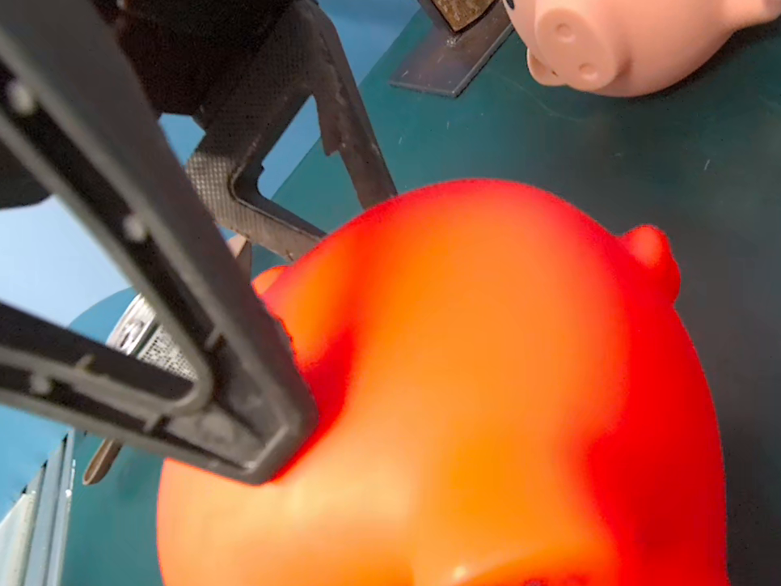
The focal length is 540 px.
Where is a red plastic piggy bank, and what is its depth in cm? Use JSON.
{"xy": [503, 477], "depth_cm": 7.3}
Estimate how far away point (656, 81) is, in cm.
21.7
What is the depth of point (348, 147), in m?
0.156
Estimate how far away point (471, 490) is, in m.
0.073
